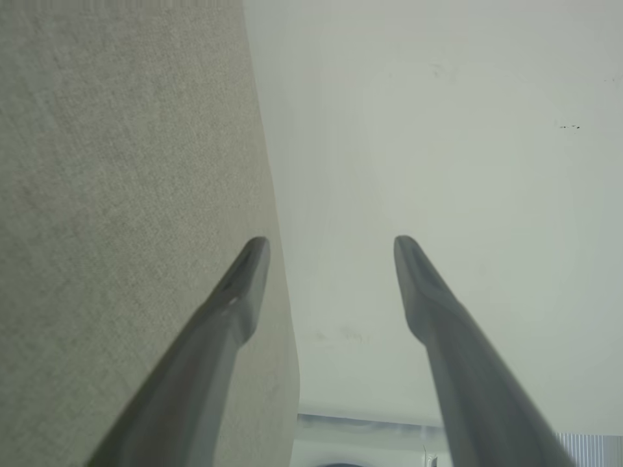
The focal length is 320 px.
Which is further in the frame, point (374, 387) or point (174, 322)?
point (374, 387)

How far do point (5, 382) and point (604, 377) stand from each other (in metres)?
1.193

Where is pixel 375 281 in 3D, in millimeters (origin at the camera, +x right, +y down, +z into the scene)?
(168, 126, 821)

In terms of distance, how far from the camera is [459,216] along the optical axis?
663 millimetres

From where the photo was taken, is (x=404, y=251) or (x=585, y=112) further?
(x=585, y=112)

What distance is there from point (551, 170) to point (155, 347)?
69.8cm

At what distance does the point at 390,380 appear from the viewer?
0.912 meters

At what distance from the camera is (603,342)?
78.9cm

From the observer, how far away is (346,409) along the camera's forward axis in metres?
1.020

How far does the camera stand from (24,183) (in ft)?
0.392

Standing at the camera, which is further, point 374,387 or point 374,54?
point 374,387

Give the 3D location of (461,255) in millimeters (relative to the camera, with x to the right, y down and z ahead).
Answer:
(354, 51, 719)

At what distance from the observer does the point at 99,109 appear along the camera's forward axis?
5.73 inches

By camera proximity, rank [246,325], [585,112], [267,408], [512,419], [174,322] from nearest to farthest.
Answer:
[512,419] → [246,325] → [174,322] → [267,408] → [585,112]

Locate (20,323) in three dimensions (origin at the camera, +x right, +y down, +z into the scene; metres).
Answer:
(-0.108, 0.034, 0.123)

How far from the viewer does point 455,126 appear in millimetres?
556

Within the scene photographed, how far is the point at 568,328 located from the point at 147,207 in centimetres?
103.1

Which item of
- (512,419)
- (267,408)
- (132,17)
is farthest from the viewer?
(267,408)

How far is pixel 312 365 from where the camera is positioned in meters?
1.004

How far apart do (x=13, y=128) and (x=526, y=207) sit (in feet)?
2.464

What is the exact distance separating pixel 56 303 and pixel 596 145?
767mm

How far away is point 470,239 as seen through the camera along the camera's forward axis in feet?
2.260

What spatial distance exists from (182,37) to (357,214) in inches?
21.61
